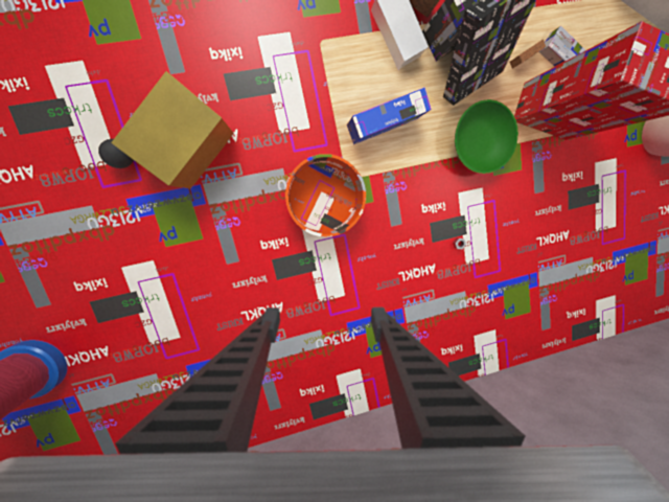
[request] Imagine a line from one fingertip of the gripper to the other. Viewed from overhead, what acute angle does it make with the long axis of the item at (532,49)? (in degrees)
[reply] roughly 34 degrees
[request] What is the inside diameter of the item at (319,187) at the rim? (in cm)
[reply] roughly 11.4 centimeters
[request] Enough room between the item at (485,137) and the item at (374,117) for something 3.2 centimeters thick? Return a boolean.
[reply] true
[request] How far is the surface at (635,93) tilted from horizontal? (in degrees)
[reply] roughly 90 degrees
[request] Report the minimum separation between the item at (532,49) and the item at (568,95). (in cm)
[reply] roughly 3.1 centimeters
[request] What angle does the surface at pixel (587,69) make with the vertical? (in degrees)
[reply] roughly 0 degrees
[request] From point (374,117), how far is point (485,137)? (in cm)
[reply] roughly 22.1 centimeters
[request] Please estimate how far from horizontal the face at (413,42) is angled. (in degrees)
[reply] roughly 0 degrees
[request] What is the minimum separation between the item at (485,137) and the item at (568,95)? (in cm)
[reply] roughly 2.0 centimeters
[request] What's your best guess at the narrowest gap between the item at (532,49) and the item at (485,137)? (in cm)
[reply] roughly 7.6 centimeters
